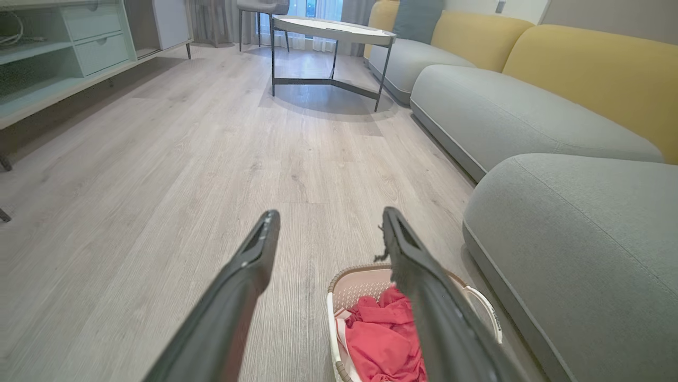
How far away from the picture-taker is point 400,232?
8.8 centimetres

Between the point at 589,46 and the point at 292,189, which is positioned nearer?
the point at 292,189

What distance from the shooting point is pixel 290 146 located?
4.048 ft

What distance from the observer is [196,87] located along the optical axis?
5.672 ft

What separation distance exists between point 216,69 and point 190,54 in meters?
0.591

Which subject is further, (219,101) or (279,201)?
(219,101)

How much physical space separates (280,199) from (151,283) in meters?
0.429

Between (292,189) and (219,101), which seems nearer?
(292,189)

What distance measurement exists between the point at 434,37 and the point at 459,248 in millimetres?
2618

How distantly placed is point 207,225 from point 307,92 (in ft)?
4.667

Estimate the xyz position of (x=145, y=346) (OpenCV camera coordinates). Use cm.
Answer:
(-38.3, 33.2, 49.7)

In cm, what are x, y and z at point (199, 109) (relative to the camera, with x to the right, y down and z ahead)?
(-77.5, -40.9, 145.0)

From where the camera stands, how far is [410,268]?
0.252 ft

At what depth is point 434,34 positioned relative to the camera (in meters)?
2.688

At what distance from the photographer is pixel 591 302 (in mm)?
417

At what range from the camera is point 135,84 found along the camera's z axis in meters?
1.637

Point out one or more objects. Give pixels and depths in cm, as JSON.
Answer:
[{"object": "round table", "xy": [333, 26], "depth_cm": 162.5}]

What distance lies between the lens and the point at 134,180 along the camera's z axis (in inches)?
35.12
